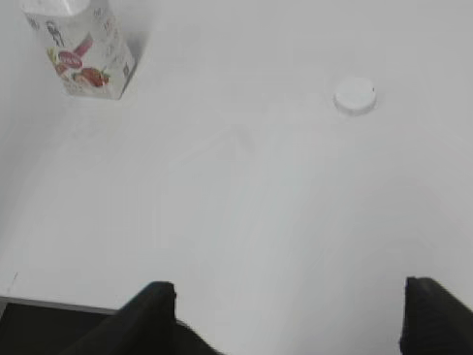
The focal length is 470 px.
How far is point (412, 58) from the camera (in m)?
0.477
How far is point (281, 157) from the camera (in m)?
0.423
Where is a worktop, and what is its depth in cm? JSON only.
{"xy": [272, 193], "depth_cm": 40.5}
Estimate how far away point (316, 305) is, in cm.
35.4
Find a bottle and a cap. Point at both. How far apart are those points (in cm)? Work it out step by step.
Bottle: pixel (80, 42), depth ≈ 40.9 cm
Cap: pixel (355, 97), depth ≈ 44.5 cm
Difference in the image plane ≈ 24.2 cm
Depth difference = 44.5 - 40.9 = 3.6 cm
Distance = √(difference in the image plane² + depth difference²) = √(24.2² + 3.6²) = 24.5 cm
